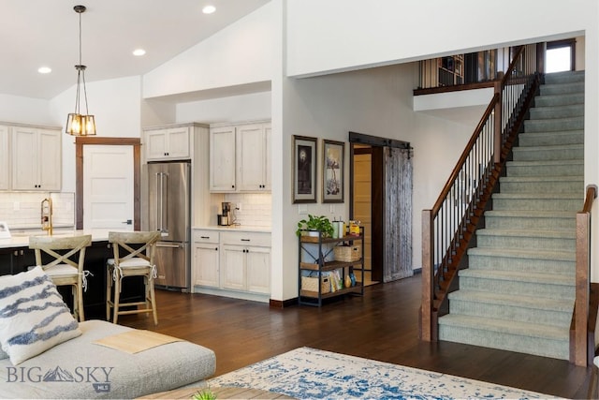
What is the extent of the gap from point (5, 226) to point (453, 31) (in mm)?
4869

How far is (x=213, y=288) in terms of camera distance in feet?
25.4

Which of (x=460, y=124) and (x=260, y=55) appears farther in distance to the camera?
(x=460, y=124)

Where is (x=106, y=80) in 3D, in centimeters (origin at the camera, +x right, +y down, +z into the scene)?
(-293, -182, 863)

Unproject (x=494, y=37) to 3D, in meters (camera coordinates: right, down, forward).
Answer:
(1.83, -1.52, 5.35)

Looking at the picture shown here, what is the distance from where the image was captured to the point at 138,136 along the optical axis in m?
8.44

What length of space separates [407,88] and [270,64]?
336 centimetres

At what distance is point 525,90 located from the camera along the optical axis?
797cm

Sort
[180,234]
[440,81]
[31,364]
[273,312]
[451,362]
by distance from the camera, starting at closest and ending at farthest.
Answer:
[31,364]
[451,362]
[273,312]
[180,234]
[440,81]

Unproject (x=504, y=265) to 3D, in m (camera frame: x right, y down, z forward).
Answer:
(2.10, 0.67, 5.84)

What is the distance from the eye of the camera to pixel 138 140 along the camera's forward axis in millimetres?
8430

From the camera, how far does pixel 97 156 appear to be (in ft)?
28.0

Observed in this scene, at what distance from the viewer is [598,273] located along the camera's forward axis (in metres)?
4.78

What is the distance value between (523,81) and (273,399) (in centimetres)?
678

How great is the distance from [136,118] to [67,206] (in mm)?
1777

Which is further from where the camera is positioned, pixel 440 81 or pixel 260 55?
pixel 440 81

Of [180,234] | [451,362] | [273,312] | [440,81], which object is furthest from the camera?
[440,81]

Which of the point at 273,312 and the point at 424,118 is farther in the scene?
the point at 424,118

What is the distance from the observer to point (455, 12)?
5590mm

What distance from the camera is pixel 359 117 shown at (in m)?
8.29

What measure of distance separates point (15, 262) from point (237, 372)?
103 inches

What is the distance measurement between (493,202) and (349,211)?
217 cm

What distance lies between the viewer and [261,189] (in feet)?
24.5
